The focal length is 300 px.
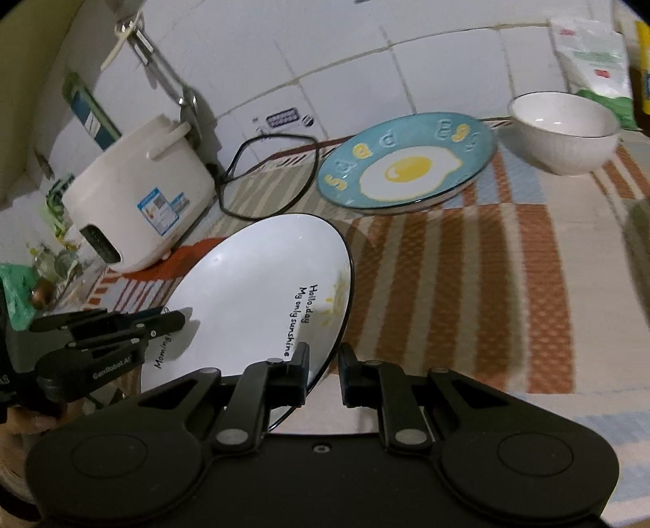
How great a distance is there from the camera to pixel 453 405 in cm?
6.7

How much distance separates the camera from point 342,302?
0.582ft

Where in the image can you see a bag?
[593, 61]

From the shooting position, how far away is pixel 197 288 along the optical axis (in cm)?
25.8

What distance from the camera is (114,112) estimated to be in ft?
1.670

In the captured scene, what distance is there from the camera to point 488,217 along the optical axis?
22.1 cm

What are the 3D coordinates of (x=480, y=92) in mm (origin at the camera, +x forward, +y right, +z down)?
(308, 214, -255)

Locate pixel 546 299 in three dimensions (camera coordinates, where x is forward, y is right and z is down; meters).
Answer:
(0.158, 0.147, 0.012)

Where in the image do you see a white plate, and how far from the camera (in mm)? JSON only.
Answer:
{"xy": [252, 284], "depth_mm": 241}

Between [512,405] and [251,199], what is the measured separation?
434 mm

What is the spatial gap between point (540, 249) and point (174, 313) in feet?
0.982

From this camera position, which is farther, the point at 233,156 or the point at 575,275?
the point at 233,156

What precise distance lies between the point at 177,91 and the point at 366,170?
0.403 metres

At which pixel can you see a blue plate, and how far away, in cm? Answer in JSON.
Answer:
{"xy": [349, 179], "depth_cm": 33.8}

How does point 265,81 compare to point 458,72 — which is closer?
point 458,72

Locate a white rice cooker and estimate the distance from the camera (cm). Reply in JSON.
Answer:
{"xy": [138, 195], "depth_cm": 38.5}

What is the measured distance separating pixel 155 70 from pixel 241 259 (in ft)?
1.536

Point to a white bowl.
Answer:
(565, 130)

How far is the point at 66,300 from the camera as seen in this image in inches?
26.95

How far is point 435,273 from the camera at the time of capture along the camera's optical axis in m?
0.215

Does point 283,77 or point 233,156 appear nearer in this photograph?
point 283,77

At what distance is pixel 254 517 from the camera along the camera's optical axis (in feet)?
0.120
